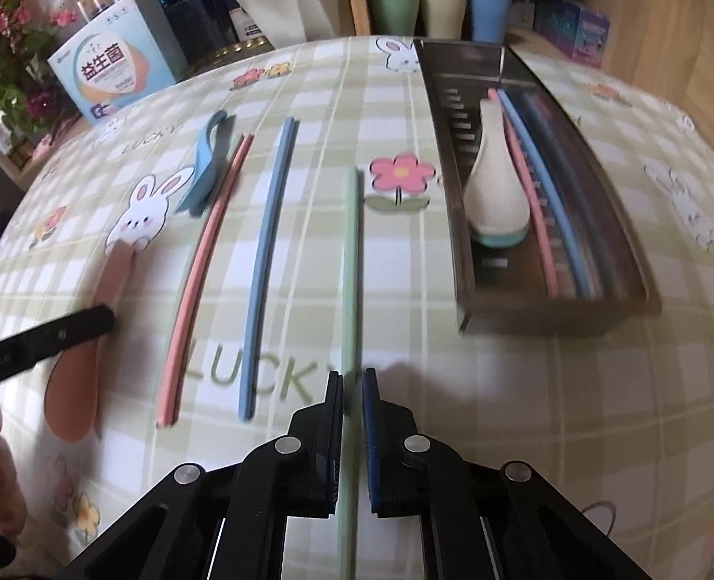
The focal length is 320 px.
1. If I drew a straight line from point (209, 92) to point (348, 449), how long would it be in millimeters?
415
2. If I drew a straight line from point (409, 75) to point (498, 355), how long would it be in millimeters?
280
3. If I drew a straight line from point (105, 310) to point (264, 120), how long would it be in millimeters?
204
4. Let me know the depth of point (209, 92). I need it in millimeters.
319
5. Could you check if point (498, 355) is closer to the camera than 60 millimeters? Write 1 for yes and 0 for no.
0
